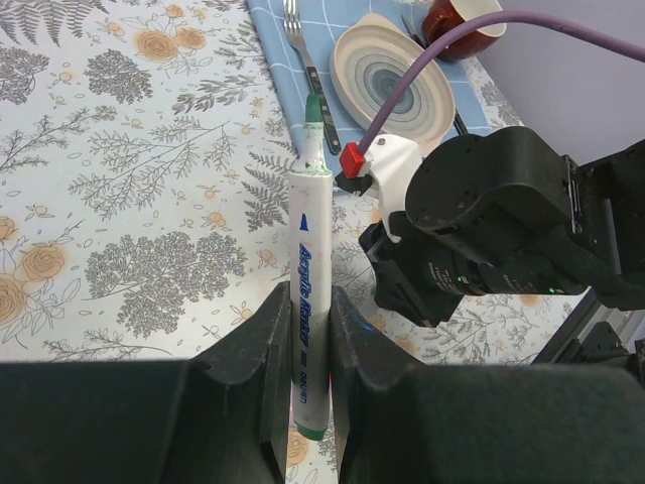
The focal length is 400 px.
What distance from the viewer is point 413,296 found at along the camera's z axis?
0.311 meters

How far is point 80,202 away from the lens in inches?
12.92

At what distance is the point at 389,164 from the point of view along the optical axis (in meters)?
0.284

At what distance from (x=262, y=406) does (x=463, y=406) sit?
38mm

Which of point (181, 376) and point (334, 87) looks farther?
point (334, 87)

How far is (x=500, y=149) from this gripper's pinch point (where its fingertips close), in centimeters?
11.4

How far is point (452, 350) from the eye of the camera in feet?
1.422

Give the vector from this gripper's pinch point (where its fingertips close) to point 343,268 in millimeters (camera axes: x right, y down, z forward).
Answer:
(31, 6, 262)

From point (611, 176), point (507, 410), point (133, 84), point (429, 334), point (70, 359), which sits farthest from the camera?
point (429, 334)

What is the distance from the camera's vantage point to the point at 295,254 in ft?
0.369

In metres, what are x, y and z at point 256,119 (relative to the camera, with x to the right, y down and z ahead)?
(-0.064, -0.138, 0.431)

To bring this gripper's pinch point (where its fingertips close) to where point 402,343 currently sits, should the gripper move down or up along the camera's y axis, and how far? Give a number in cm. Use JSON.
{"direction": "down", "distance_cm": 8.4}

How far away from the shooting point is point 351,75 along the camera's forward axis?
19.61 inches

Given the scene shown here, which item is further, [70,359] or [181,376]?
[70,359]

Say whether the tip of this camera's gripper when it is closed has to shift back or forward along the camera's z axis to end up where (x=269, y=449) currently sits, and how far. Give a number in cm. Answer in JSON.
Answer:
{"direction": "back", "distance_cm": 7.9}

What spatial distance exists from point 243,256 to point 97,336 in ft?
0.446

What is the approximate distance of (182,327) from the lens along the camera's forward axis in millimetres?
328

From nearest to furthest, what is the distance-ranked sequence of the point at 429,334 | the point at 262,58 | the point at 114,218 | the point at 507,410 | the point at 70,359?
the point at 507,410
the point at 70,359
the point at 114,218
the point at 429,334
the point at 262,58

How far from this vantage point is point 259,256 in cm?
37.7

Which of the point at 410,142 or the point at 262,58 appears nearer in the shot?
the point at 410,142

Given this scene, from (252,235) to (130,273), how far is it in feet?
0.372

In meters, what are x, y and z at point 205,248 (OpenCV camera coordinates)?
(-0.099, 0.003, 0.359)

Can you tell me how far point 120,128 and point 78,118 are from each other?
0.035 m

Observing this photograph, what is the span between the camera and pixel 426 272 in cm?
29.6

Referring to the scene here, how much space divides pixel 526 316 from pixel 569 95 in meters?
0.376

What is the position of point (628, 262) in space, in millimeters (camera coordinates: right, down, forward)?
(153, 8, 191)
